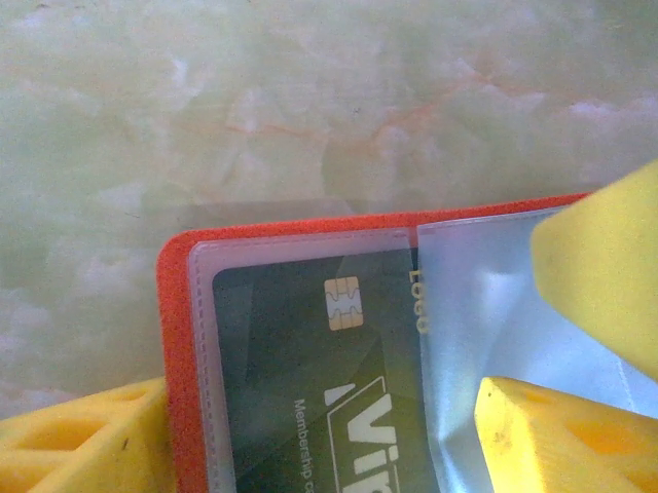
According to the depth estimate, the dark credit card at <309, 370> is 9 cm from the camera.
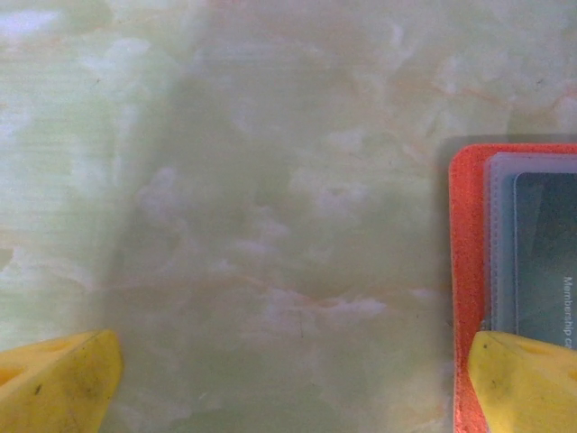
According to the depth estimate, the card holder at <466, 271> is 10 cm from the camera.
